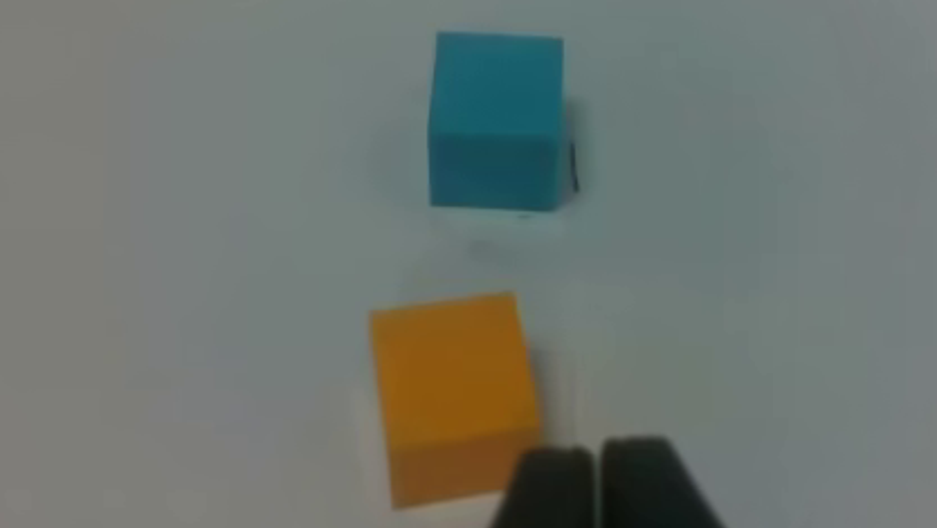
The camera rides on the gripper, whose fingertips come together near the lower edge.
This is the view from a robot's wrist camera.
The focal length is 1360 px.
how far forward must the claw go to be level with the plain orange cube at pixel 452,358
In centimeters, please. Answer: Close to 22.1 cm.
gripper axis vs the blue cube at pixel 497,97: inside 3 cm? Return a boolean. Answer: False
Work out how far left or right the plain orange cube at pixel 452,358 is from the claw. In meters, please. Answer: Approximately 0.019 m to the left.
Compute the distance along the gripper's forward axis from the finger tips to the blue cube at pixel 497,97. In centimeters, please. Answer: The blue cube at pixel 497,97: 29.6 cm.
